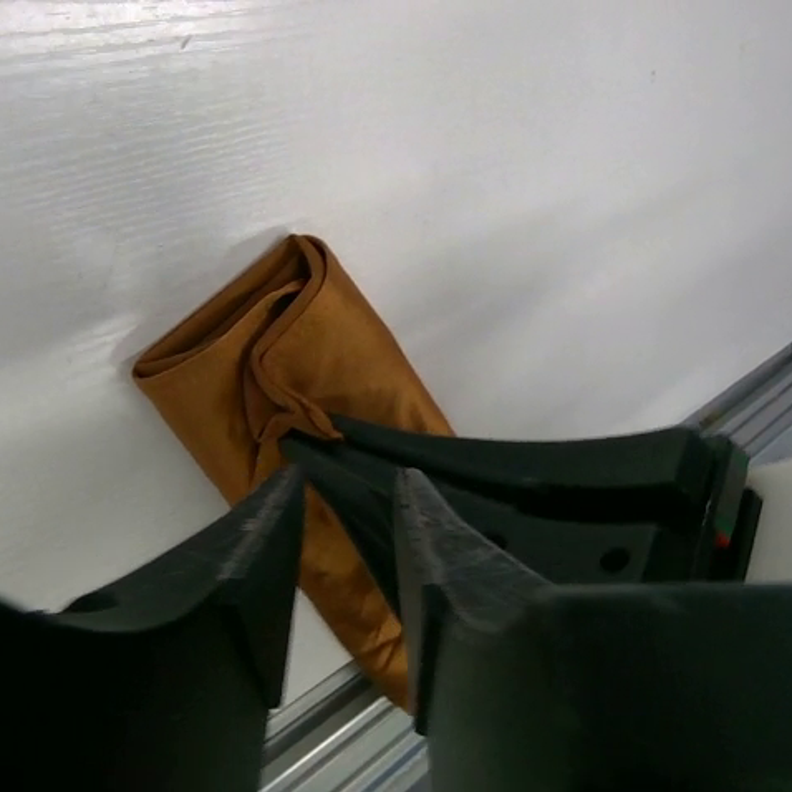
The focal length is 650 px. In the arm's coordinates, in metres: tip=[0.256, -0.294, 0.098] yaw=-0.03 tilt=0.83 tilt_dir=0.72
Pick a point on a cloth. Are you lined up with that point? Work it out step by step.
Cloth: pixel (289, 347)
Spot straight below the gripper: (207, 394)
Gap right in the image ≈ 0.028 m
Gap up in the image ≈ 0.012 m
Image right, in the arm's axes = (cos(yaw), sin(yaw)) = (cos(-0.03), sin(-0.03)) = (1.000, -0.030)
Image up, in the arm's axes = (-sin(yaw), cos(yaw)) = (0.030, 1.000)
Move = gap right × image right + gap up × image up = 0.028 × (1.000, -0.030) + 0.012 × (0.030, 1.000) = (0.028, 0.011) m
Goal = tip + move = (0.256, -0.294) + (0.028, 0.011) = (0.284, -0.283) m
Length of the move = √(0.028² + 0.011²) = 0.030 m
Lined up (within 0.02 m)? 0.030 ≥ 0.02, so no
